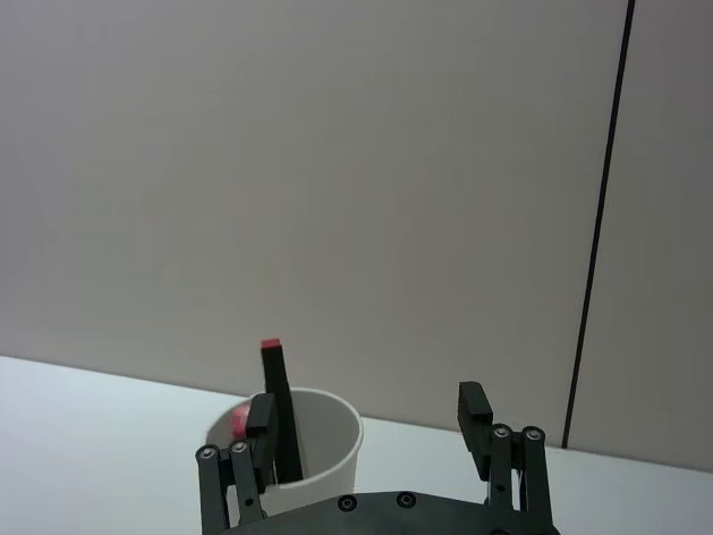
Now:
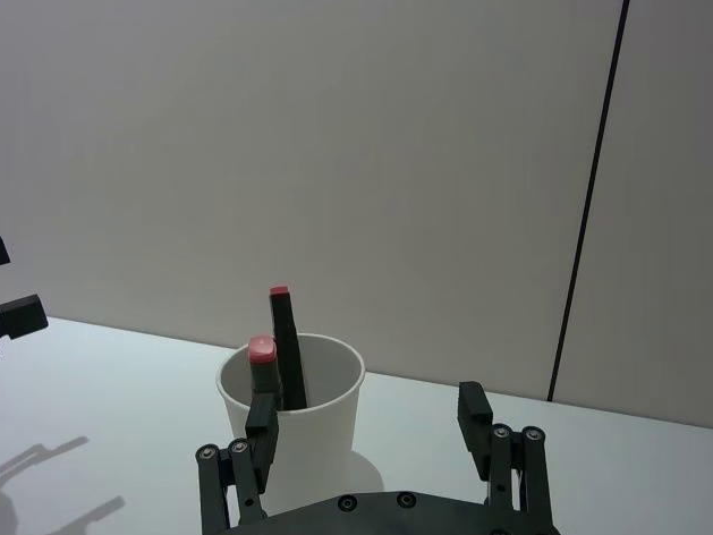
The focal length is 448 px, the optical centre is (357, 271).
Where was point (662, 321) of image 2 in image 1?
[682, 361]
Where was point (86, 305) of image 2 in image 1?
[67, 348]
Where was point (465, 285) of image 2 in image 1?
[469, 325]
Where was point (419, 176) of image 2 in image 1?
[418, 211]
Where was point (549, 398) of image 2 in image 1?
[563, 444]
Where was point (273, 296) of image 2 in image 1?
[264, 349]
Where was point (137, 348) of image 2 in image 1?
[121, 395]
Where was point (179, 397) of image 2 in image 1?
[164, 451]
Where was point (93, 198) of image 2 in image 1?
[74, 237]
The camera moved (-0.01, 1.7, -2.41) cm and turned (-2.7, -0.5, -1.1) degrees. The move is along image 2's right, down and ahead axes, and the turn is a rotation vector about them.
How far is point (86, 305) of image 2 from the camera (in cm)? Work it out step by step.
Match in image 1: (67, 348)
Lens distortion: small
Without the rotation = (67, 348) rotated by (2.7, 0.5, 1.1) degrees = (73, 321)
Parallax in y = 321 − 305 = 16 px
Pixels from centre = 321 − 271 = 50 px
Depth = (focal length × move down − pixels from centre × move ahead) ÷ parallax = (448 × 1.7 − 50 × (-2.41)) ÷ 16 = (761.6 − (-120.5)) ÷ 16 = 882.1 ÷ 16 = 55.1 cm
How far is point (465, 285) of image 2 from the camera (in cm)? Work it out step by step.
Match in image 1: (469, 325)
Lens distortion: small
Without the rotation = (469, 325) rotated by (2.7, 0.5, 1.1) degrees = (472, 306)
Parallax in y = 306 − 285 = 21 px
Pixels from centre = 306 − 271 = 35 px
Depth = (focal length × move down − pixels from centre × move ahead) ÷ parallax = (448 × 1.7 − 35 × (-2.41)) ÷ 21 = (761.6 − (-84.35)) ÷ 21 = 845.95 ÷ 21 = 40.3 cm
